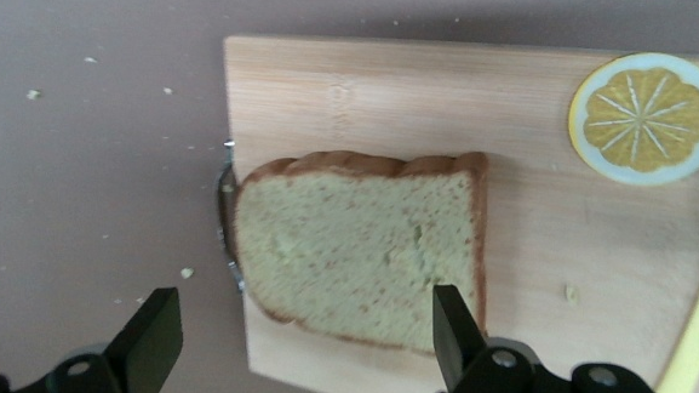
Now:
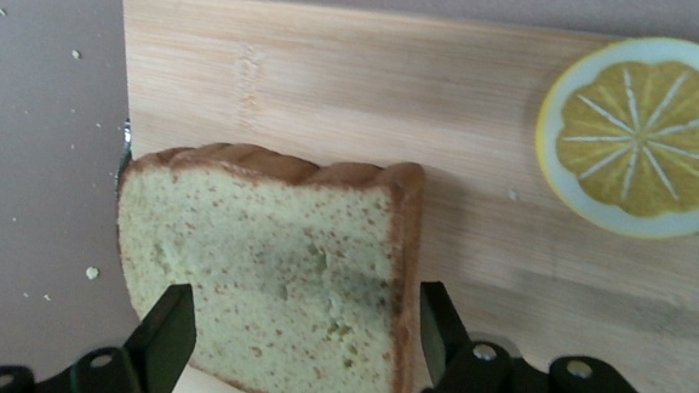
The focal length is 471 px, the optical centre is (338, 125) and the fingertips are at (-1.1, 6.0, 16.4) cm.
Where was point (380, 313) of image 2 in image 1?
[465, 263]
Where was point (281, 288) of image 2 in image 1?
[384, 256]
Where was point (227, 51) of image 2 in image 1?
[320, 81]
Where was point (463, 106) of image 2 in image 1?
[514, 107]
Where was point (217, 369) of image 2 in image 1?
[328, 329]
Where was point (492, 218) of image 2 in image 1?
[539, 185]
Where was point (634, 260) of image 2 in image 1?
[641, 202]
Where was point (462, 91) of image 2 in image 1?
[512, 97]
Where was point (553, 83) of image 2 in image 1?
[578, 87]
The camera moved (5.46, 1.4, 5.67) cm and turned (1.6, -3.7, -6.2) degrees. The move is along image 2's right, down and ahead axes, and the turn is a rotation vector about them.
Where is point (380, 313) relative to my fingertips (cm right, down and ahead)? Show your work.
In image 1: (465, 263)
Lens distortion: small
Without the rotation = (465, 263) rotated by (-1.6, 3.7, 6.2) degrees = (483, 295)
Disparity in x = 483 - 380 = 103 px
Pixels from centre = 483 - 338 = 145 px
Depth = (focal length × move right - pixels from centre × move ahead) / disparity = (471 × 5.46 - 145 × 5.67) / 103 = (2571.66 - 822.15) / 103 = 1749.51 / 103 = 17.0 cm
Right of the camera = (x - centre x) × depth / focal length = (380 - 338) × 17.0 / 471 = 1.5 cm
Down from the camera = (y - centre y) × depth / focal length = (313 - 125) × 17.0 / 471 = 6.8 cm
Offset = (right, down, depth) - fingertips = (1.5, 6.8, 17.0) - (-1.1, 6.0, 16.4) = (2.6, 0.8, 0.6) cm
Between the fingers? maybe
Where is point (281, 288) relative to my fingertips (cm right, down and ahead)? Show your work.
In image 1: (384, 256)
Lens distortion: small
Without the rotation = (384, 256) rotated by (-1.6, 3.7, 6.2) degrees = (400, 277)
Disparity in x = 400 - 281 = 119 px
Pixels from centre = 400 - 338 = 62 px
Depth = (focal length × move right - pixels from centre × move ahead) / disparity = (471 × 5.46 - 62 × 5.67) / 119 = (2571.66 - 351.54) / 119 = 2220.12 / 119 = 18.7 cm
Right of the camera = (x - centre x) × depth / focal length = (281 - 338) × 18.7 / 471 = -2.3 cm
Down from the camera = (y - centre y) × depth / focal length = (288 - 125) × 18.7 / 471 = 6.5 cm
Offset = (right, down, depth) - fingertips = (-2.3, 6.5, 18.7) - (-1.1, 6.0, 16.4) = (-1.2, 0.5, 2.3) cm
Between the fingers? no
